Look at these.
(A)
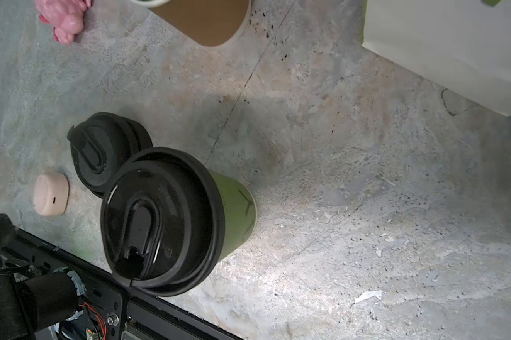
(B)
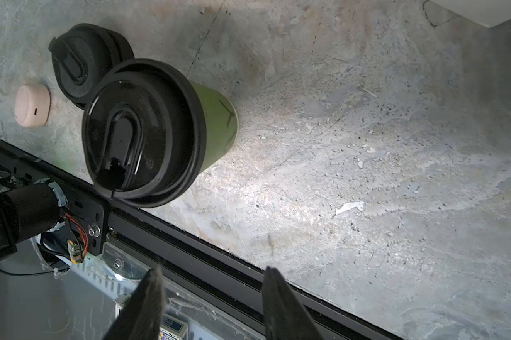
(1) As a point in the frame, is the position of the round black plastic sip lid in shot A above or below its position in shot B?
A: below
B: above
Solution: A
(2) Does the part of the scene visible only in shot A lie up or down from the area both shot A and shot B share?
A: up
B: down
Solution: A
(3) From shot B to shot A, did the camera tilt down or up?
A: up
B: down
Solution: A
